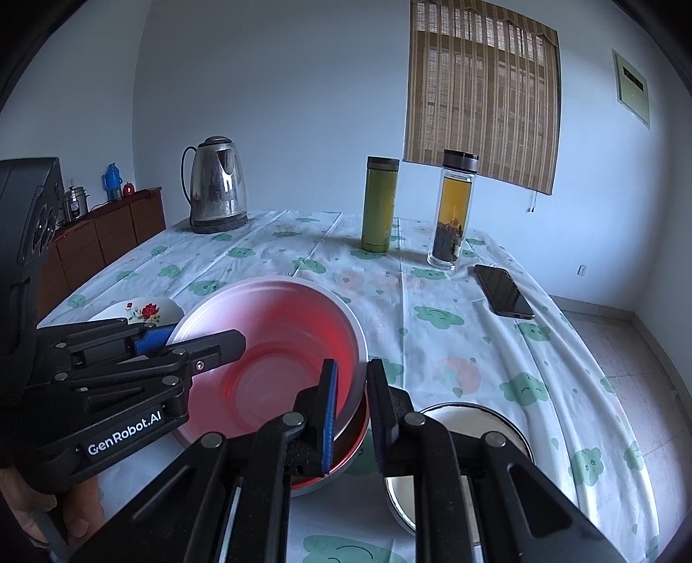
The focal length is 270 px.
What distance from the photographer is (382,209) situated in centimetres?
47.9

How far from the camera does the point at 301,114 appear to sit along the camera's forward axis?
1482 mm

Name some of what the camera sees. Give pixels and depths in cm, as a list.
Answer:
- white floral plate (143, 309): 25.9 cm

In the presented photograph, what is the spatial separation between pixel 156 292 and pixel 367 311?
1.126ft

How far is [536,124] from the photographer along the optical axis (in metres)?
1.222

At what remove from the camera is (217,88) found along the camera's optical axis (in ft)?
4.526

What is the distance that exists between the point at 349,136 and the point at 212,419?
1812mm

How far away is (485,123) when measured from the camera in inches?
52.79

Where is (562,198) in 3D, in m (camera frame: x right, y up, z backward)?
(1.642, 0.768, -1.439)

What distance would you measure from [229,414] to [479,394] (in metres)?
0.227

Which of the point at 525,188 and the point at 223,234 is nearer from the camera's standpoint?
the point at 223,234

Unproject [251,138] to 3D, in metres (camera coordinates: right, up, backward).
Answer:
(-0.708, 1.168, -1.599)

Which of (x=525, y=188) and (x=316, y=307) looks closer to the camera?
(x=316, y=307)

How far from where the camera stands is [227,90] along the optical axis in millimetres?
1389

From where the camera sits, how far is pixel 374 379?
10.5 cm

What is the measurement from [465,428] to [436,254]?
370 millimetres

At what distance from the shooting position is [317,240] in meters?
0.557

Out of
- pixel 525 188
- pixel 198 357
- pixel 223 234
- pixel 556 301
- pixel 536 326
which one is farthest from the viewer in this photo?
pixel 556 301
